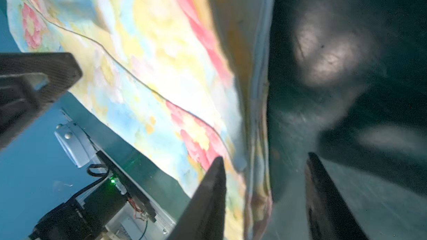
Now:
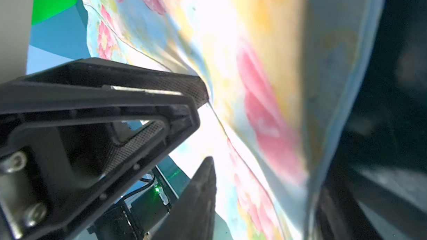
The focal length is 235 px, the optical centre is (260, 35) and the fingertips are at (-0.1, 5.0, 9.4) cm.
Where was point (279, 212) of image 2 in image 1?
[226, 141]
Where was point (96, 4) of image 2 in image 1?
out of view
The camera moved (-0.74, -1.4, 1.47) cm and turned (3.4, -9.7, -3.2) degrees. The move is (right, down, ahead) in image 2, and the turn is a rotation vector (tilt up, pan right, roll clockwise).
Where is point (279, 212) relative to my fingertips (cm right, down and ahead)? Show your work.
Match in image 1: (226, 141)
Lens distortion: small
Without the rotation = (226, 141) rotated by (-3.4, 9.7, 3.2) degrees = (259, 156)
Parallax in y = 156 - 212 = -56 px
Pixels from centre = 156 - 35 = 121 px
Depth = (focal length * move down - pixels from centre * move ahead) / parallax = (235 * (-1.4) - 121 * 1.47) / (-56) = (-329 - 177.87) / (-56) = -506.87 / (-56) = 9.1 cm
Right of the camera ≈ 0.7 cm
Down from the camera ≈ 6.4 cm
From the fingertips = (right, down, depth) - fingertips = (0.7, 6.4, 9.1) - (-0.1, 5.0, 9.4) = (0.8, 1.4, -0.3) cm
Would closing now pinch that exact spot? maybe
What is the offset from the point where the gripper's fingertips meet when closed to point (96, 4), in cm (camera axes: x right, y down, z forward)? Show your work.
Match in image 1: out of view, so can't triangulate
Depth by eye ≈ 20.8 cm
Right of the camera ≈ -14.6 cm
Down from the camera ≈ -2.6 cm
From the fingertips = (right, down, depth) - fingertips = (-14.6, -2.6, 20.8) - (-0.1, 5.0, 9.4) = (-14.5, -7.6, 11.4) cm
Would closing now pinch that exact spot? no
